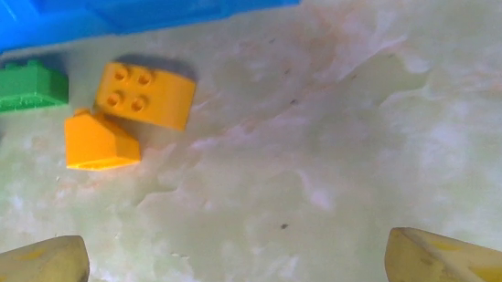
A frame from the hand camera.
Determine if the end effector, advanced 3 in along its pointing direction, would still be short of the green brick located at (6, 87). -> Yes
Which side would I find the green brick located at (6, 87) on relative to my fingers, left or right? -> Looks like left.
